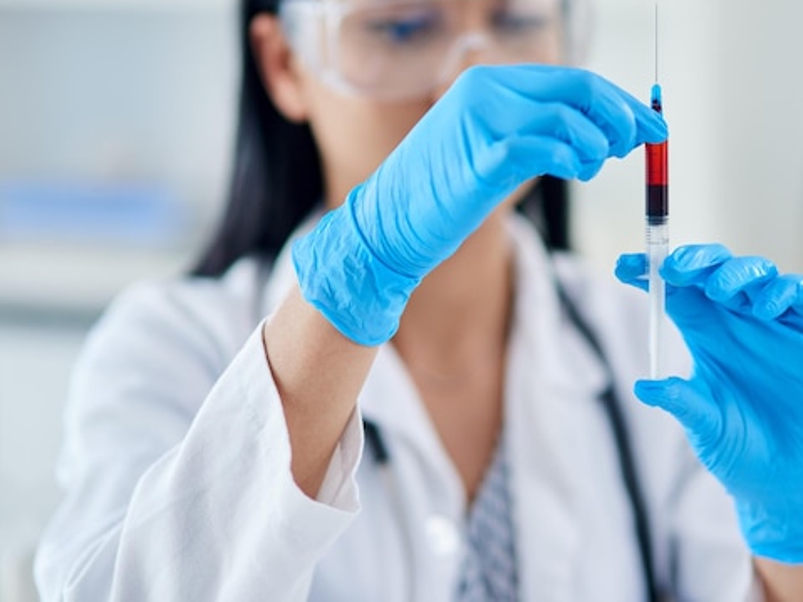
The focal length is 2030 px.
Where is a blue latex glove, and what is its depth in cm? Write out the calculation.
Position in the image: (460, 183)
Endpoints: (305, 297), (604, 79)
Span in pixels = sqrt((604 - 305)^2 + (297 - 79)^2) = 370 px
Actual span ≈ 16.1 cm
Distance from the camera = focal length * actual span / span in pixels = 2030 * 16.1 / 370 = 88.3 cm
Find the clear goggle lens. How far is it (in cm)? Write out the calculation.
Position in the image: (433, 34)
Endpoints: (292, 44), (587, 20)
Span in pixels = sqrt((587 - 292)^2 + (44 - 20)^2) = 296 px
Actual span ≈ 16.3 cm
Distance from the camera = focal length * actual span / span in pixels = 2030 * 16.3 / 296 = 111.8 cm
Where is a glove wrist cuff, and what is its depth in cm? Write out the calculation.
Position in the image: (349, 280)
Endpoints: (314, 228), (389, 337)
Span in pixels = sqrt((389 - 314)^2 + (337 - 228)^2) = 132 px
Actual span ≈ 5.9 cm
Distance from the camera = focal length * actual span / span in pixels = 2030 * 5.9 / 132 = 90.7 cm
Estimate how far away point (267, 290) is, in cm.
118.5
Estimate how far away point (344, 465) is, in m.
0.93
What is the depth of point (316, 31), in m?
1.14
